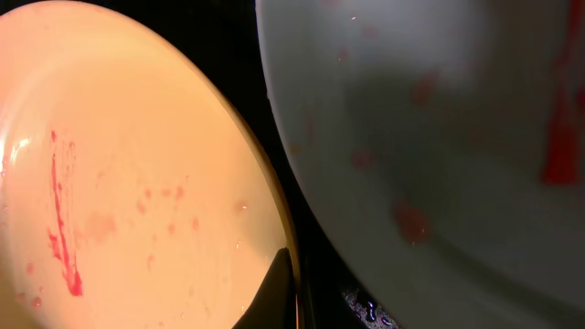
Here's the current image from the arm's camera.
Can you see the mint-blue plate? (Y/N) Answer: Y
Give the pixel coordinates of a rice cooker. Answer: rice cooker not visible
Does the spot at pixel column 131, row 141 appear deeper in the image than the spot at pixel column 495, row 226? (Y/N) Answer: Y
